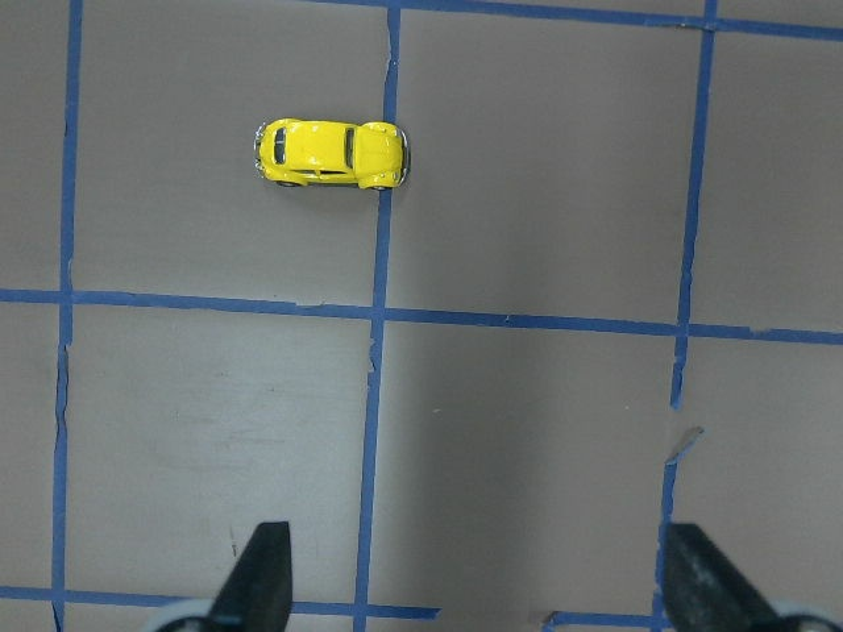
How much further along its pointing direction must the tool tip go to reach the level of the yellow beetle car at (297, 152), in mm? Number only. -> 293
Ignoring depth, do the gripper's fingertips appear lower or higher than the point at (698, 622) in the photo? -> higher
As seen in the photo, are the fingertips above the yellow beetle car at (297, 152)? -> no
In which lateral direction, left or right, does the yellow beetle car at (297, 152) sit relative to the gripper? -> left
